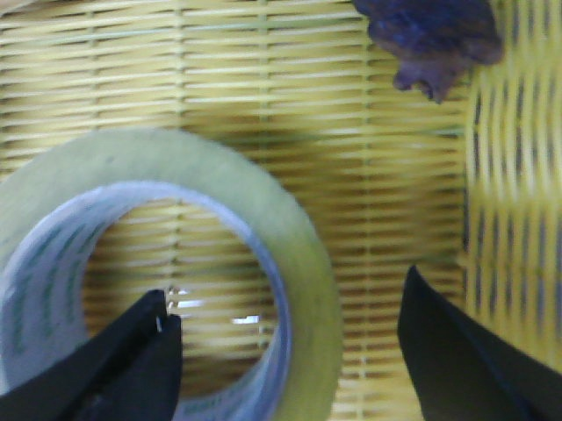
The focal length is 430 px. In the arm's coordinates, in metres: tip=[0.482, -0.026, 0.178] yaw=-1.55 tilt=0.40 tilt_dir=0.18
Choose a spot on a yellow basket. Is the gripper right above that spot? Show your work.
Yellow basket: pixel (405, 180)
Where the gripper would land: (289, 318)
Offset right in the image: about 0.041 m
Offset up in the image: about 0.040 m
Image right, in the arm's axes = (cos(yaw), sin(yaw)) = (cos(-1.55), sin(-1.55)) = (0.021, -1.000)
Image up, in the arm's axes = (-sin(yaw), cos(yaw)) = (1.000, 0.021)
Move = offset right * image right + offset up * image up = 0.041 * (0.021, -1.000) + 0.040 * (1.000, 0.021) = (0.041, -0.040) m
Goal = tip + move = (0.482, -0.026) + (0.041, -0.040) = (0.523, -0.066) m
Distance to move = sqrt(0.041^2 + (-0.040)^2) = 0.057 m
Lined up (within 0.02 m)? 0.057 >= 0.02, so no
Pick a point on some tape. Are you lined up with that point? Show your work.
Tape: pixel (61, 201)
Where the gripper would land: (289, 318)
Offset right in the image: about -0.060 m
Offset up in the image: about 0.032 m
Image right, in the arm's axes = (cos(yaw), sin(yaw)) = (cos(-1.55), sin(-1.55)) = (0.021, -1.000)
Image up, in the arm's axes = (-sin(yaw), cos(yaw)) = (1.000, 0.021)
Move = offset right * image right + offset up * image up = -0.060 * (0.021, -1.000) + 0.032 * (1.000, 0.021) = (0.031, 0.061) m
Goal = tip + move = (0.482, -0.026) + (0.031, 0.061) = (0.513, 0.035) m
Distance to move = sqrt(0.031^2 + 0.061^2) = 0.068 m
Lined up (within 0.02 m)? 0.068 >= 0.02, so no
